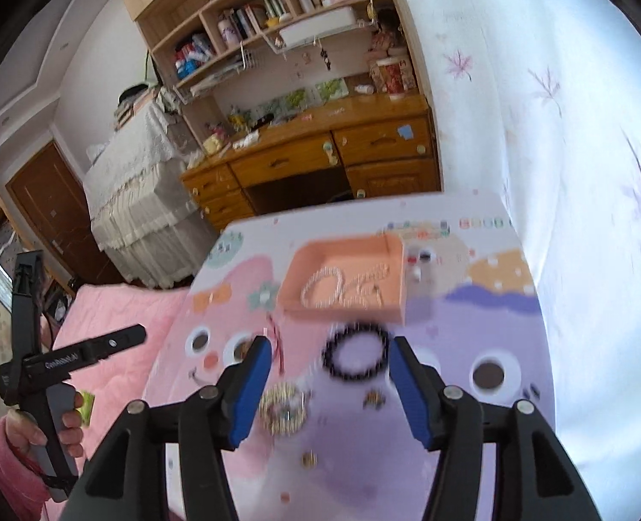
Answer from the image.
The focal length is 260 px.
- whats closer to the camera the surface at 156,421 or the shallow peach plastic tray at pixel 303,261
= surface at 156,421
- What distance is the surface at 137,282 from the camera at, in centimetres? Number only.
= 205.3
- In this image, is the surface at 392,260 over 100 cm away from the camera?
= No.
